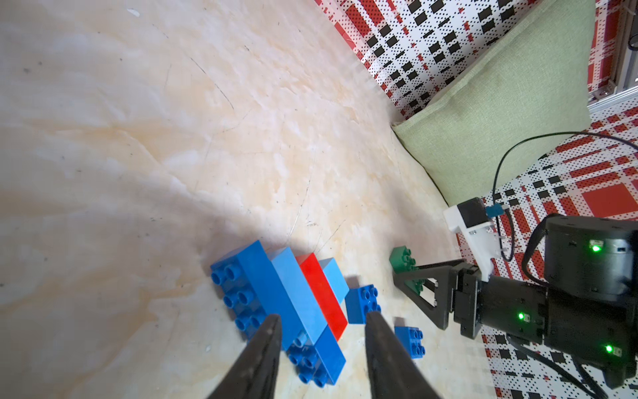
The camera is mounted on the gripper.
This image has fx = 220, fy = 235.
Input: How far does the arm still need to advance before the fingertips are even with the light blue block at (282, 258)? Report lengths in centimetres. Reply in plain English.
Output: In the pointing direction, the distance still to close between the jaws and the light blue block at (282, 258) is 5.9 cm.
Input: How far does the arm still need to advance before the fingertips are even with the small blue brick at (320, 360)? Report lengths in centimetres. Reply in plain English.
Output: In the pointing direction, the distance still to close between the jaws and the small blue brick at (320, 360) is 2.9 cm.
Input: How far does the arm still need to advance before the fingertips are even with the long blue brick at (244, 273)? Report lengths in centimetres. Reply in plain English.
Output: In the pointing direction, the distance still to close between the jaws and the long blue brick at (244, 273) is 3.8 cm.
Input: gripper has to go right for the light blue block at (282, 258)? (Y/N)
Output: N
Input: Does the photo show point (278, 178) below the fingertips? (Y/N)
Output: N.
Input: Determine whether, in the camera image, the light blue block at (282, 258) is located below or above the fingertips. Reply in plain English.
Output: In the camera image, the light blue block at (282, 258) is above the fingertips.
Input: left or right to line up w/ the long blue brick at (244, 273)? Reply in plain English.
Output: Measured against the claw, the long blue brick at (244, 273) lies left.
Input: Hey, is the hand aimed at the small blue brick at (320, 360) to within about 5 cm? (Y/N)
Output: N
